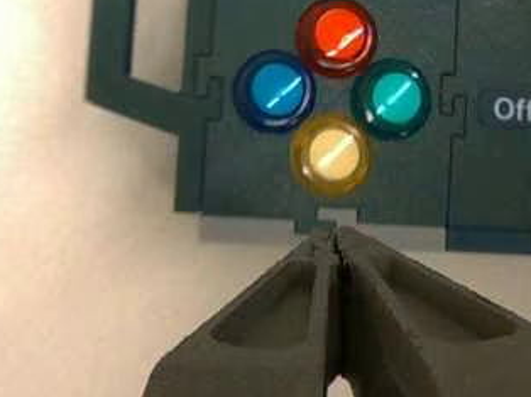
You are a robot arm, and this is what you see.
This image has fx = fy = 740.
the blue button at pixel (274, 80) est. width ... 31mm.
